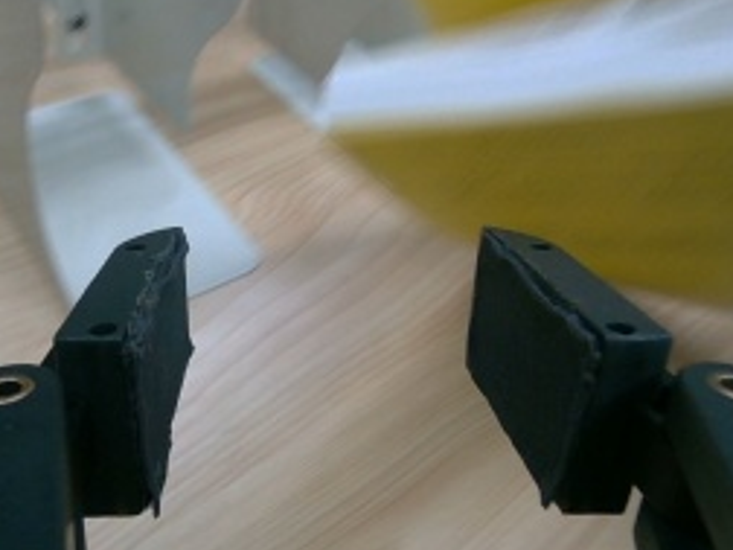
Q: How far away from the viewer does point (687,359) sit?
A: Point (687,359) sits about 316 mm away.
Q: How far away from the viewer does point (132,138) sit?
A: Point (132,138) sits about 300 mm away.
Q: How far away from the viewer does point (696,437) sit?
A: Point (696,437) sits about 72 mm away.
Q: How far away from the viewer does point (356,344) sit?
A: Point (356,344) sits about 260 mm away.
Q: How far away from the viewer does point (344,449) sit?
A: Point (344,449) sits about 227 mm away.
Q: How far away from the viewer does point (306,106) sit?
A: Point (306,106) sits about 358 mm away.
